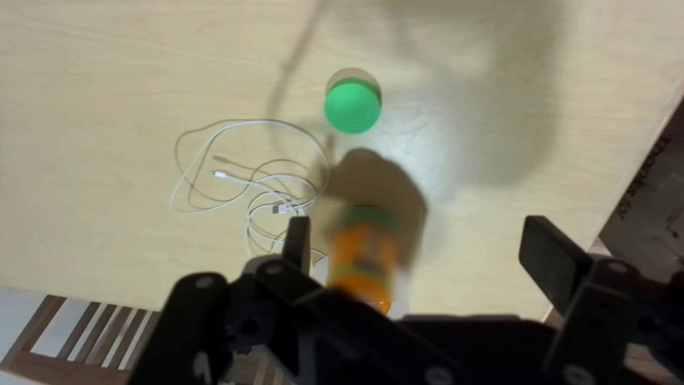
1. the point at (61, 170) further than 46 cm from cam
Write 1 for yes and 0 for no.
1
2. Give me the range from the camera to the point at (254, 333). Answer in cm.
11.5 cm
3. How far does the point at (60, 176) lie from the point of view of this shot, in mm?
646 mm
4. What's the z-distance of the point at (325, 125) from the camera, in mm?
515 mm
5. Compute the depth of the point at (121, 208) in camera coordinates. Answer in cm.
67.5 cm
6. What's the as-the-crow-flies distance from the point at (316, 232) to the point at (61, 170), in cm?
42.5 cm
